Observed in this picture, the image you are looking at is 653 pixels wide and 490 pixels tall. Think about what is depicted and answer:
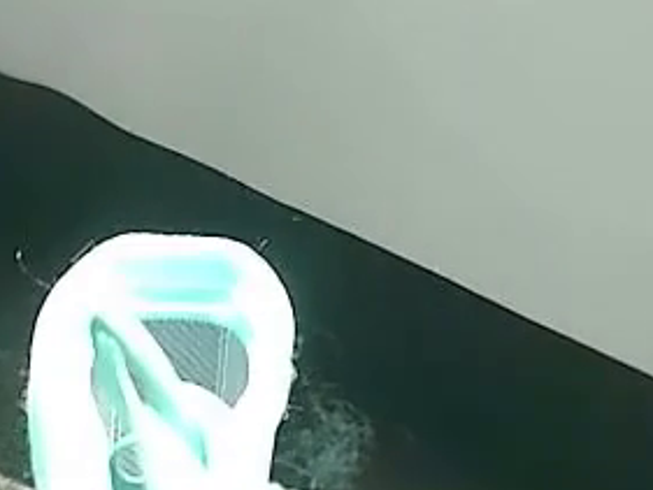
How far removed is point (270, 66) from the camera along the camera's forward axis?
0.419 meters

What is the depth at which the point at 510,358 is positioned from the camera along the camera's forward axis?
0.456 metres

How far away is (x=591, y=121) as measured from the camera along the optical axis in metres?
0.376

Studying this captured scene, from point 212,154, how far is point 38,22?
0.298 feet

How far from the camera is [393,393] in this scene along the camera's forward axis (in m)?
0.436

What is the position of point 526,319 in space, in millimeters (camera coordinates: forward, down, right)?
(472, 34, 90)

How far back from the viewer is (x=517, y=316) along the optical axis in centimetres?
47.1

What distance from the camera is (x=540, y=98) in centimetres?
37.8

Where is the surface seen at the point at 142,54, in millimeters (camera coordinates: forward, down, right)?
(445, -78, -76)

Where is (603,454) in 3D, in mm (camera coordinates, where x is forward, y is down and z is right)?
(432, 88, 116)

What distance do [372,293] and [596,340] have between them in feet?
0.324

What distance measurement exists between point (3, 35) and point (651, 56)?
281 mm

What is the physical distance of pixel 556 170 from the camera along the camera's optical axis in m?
0.396

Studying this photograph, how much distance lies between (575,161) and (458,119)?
0.046 m

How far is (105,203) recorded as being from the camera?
1.557 ft

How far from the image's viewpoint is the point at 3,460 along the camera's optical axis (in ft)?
1.279

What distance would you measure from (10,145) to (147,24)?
100mm

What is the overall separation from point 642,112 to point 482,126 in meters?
0.059
